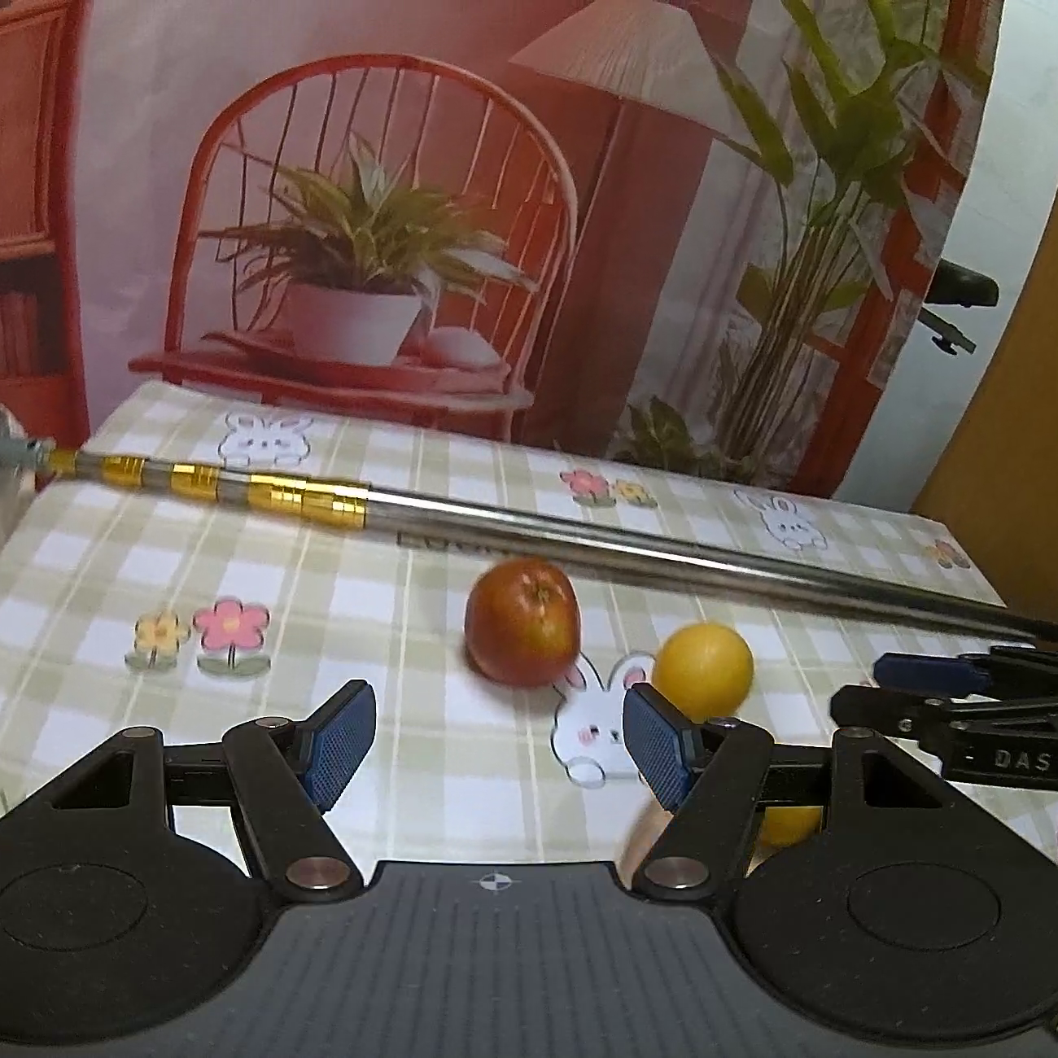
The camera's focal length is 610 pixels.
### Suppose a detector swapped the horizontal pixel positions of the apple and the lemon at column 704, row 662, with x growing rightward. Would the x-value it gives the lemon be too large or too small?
too small

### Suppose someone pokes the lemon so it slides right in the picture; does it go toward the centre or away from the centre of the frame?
away from the centre

